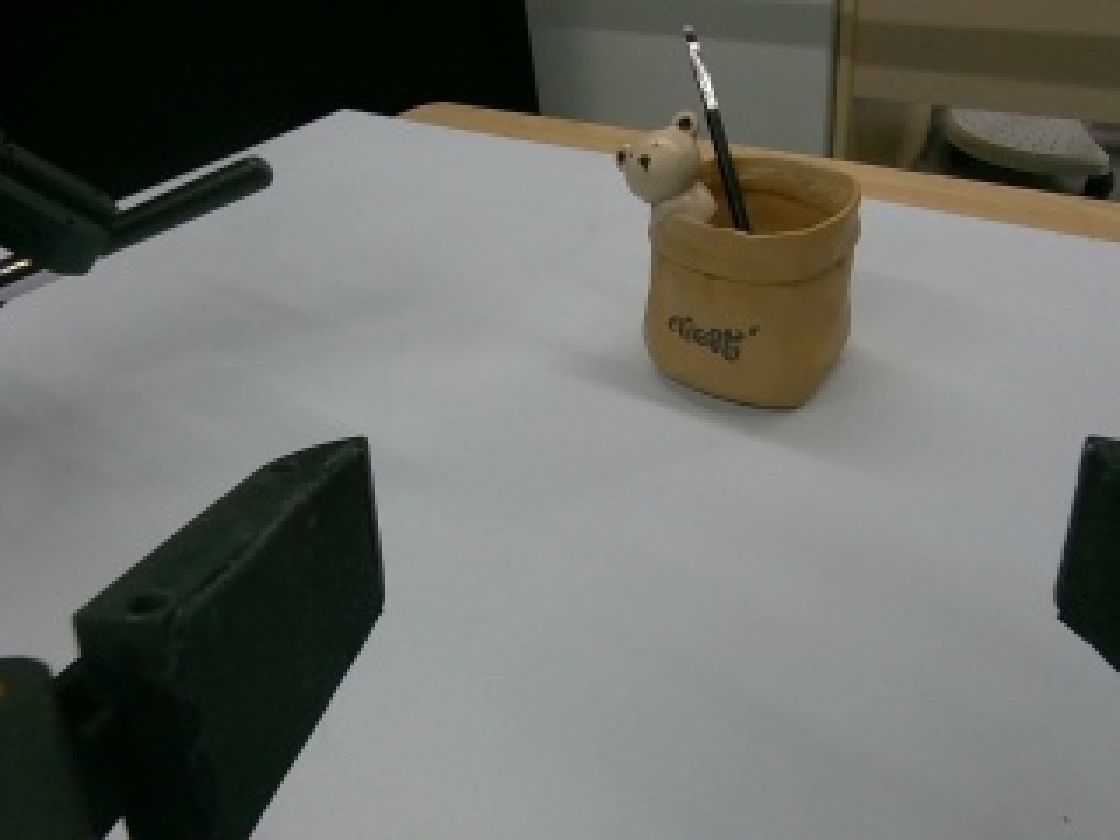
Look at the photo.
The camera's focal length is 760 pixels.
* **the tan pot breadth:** 2.9 inches
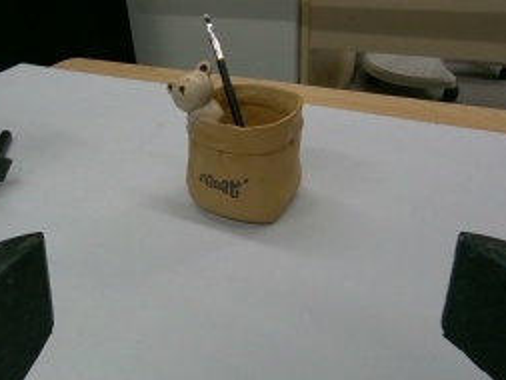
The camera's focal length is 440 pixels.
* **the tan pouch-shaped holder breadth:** 3.0 inches
